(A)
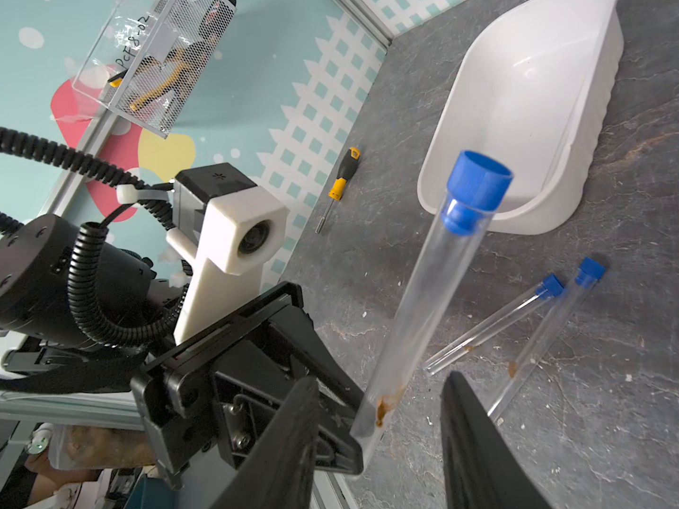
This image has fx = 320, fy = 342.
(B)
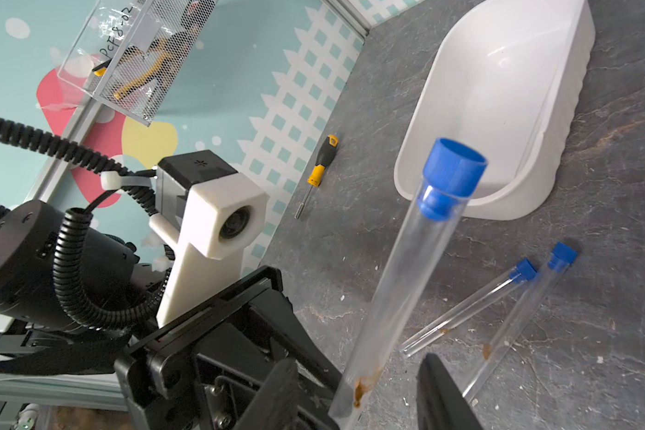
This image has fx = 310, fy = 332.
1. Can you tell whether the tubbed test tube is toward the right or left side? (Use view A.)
right
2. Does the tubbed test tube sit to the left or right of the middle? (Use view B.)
right
